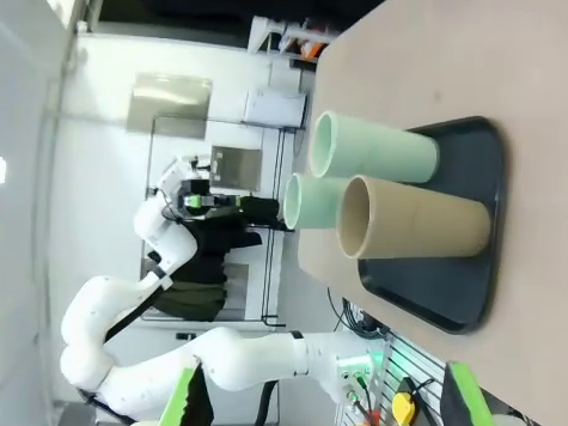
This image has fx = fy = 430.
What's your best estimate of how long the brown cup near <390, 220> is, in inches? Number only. 6.7
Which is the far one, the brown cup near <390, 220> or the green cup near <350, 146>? green cup
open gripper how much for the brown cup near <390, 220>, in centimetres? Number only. 7.1
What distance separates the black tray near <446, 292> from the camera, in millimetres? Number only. 533
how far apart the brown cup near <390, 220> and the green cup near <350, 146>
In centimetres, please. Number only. 14.7
